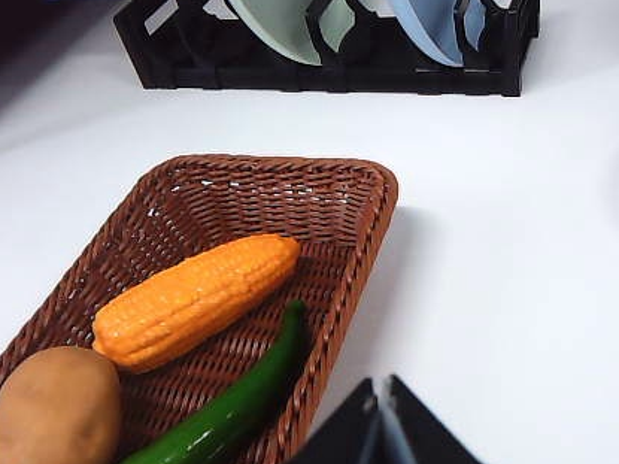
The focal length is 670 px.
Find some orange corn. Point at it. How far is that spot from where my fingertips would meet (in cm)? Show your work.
Where the fingertips would meet: pixel (387, 426), depth: about 12.3 cm
Orange corn: pixel (193, 300), depth: about 40.1 cm
Ahead = object depth - fingertip depth = 40.1 - 12.3 = 27.8 cm
Right of the fingertips: about -11.4 cm
Down from the fingertips: about -0.8 cm
Straight-line distance = sqrt(ahead^2 + right^2 + down^2) = sqrt(27.8^2 + (-11.4)^2 + (-0.8)^2) = 30.1 cm
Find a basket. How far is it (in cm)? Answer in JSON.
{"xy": [199, 200], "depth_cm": 49.7}
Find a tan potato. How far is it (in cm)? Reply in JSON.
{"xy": [57, 415], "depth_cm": 33.2}
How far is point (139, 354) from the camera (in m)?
0.392
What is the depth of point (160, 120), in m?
0.664
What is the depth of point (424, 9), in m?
0.566
